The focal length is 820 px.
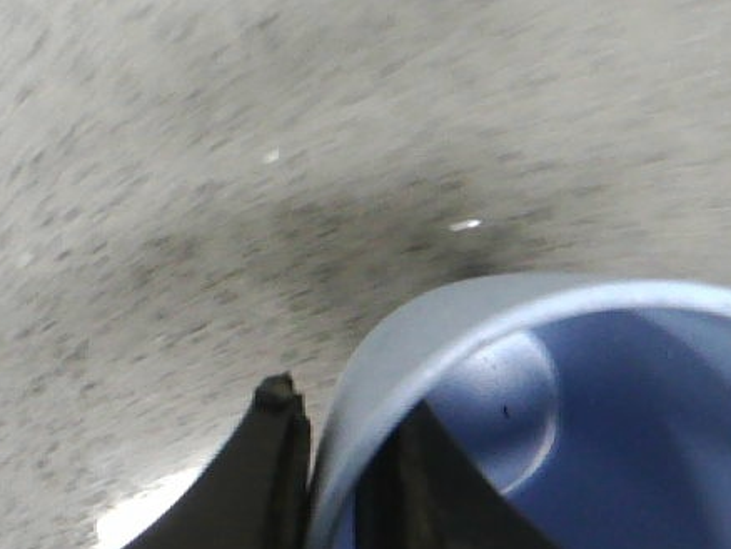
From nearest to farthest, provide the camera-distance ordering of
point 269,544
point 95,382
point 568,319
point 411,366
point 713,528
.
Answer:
point 269,544, point 411,366, point 713,528, point 568,319, point 95,382

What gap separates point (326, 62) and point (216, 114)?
33 mm

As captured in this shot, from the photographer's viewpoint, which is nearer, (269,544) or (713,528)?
(269,544)

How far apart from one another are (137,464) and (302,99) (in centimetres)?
10.8

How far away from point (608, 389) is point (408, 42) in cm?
10.8

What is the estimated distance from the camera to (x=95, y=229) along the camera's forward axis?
21.9 cm

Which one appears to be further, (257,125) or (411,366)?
(257,125)

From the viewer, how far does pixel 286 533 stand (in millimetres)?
83

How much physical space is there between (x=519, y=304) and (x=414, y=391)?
21 mm

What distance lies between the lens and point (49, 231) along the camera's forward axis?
0.218 meters

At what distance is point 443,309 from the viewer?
0.148 metres

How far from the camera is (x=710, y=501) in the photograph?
0.468ft

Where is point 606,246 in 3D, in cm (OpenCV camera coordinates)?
(6.5, -0.8, 22.3)

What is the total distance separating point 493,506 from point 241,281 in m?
0.146

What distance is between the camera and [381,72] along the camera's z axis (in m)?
0.221

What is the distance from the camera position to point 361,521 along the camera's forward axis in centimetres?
11.2

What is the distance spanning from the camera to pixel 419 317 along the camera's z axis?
0.154 metres

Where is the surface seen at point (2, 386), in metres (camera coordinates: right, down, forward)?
(-0.096, 0.030, 0.218)

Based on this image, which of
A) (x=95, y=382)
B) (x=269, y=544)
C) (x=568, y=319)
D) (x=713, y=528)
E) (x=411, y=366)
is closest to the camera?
(x=269, y=544)

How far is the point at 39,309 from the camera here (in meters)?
0.218

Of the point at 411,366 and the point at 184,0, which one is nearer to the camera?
the point at 411,366

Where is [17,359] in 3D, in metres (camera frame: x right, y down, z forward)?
(-0.093, 0.023, 0.218)

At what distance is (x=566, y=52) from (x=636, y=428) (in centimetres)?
10.9
